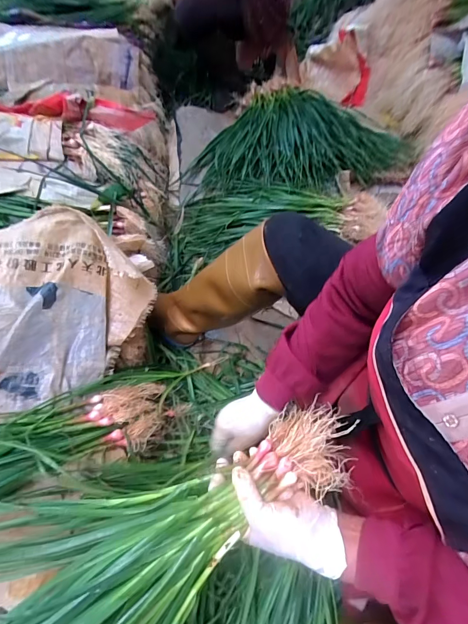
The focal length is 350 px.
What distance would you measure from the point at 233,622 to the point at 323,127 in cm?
138.5

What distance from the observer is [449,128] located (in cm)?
24.1

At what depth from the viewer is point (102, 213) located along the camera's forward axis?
855mm

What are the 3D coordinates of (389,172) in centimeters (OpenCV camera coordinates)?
(54.5, -48.6, 121.3)

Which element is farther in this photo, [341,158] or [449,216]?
[341,158]

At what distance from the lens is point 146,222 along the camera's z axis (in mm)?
891

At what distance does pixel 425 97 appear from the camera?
3.878 feet

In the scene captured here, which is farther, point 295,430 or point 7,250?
point 7,250

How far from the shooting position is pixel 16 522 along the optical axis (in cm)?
40.3

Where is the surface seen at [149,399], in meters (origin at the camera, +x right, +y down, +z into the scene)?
(-0.162, 0.167, 0.661)

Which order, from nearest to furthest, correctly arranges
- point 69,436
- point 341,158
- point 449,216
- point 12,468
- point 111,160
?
1. point 449,216
2. point 12,468
3. point 69,436
4. point 111,160
5. point 341,158

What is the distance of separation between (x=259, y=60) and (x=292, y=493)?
6.451 feet

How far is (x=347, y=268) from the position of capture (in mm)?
391

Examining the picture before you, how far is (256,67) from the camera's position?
1.771 metres

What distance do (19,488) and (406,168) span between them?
1429 mm

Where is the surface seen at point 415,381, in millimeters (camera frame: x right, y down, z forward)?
(134, 51, 253)

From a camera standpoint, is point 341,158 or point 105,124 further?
point 341,158

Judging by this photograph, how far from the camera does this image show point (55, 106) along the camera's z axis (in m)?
0.895

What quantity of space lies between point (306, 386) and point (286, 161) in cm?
95.7

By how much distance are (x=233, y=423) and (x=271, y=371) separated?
9.9cm

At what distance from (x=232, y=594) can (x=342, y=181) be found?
1132mm

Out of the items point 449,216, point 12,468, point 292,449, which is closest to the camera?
point 449,216

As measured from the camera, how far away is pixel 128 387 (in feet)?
2.118
